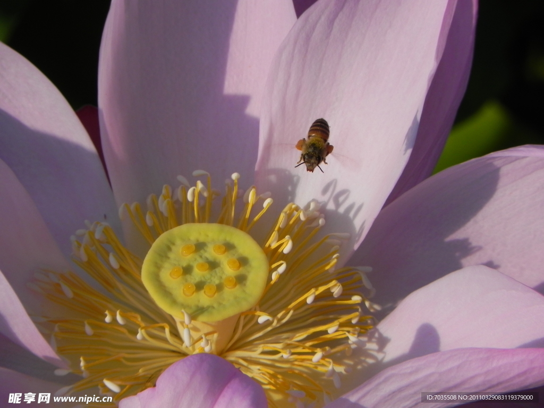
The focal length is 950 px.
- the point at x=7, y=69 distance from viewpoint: 8.2 inches
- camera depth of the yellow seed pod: 8.2 inches
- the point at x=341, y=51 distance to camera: 8.5 inches
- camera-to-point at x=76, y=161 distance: 8.6 inches
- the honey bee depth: 8.3 inches
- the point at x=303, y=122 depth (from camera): 8.8 inches
